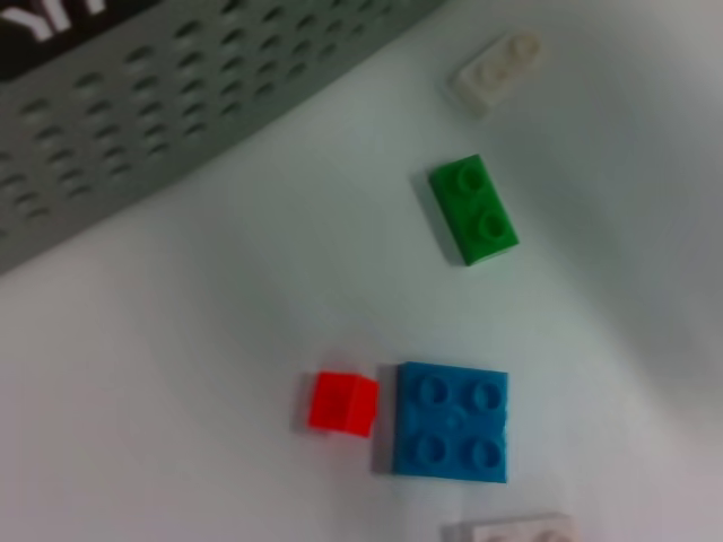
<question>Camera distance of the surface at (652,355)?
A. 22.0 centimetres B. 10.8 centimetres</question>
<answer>A</answer>
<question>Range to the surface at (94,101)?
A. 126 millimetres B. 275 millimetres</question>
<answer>A</answer>
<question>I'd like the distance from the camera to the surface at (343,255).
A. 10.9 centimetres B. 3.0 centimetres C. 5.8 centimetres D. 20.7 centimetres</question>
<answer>D</answer>
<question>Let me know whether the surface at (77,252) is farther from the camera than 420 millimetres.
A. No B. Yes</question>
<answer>A</answer>
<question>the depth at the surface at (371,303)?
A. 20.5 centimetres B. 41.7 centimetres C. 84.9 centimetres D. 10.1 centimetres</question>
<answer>A</answer>
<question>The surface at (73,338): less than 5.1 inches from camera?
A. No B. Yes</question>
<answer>A</answer>
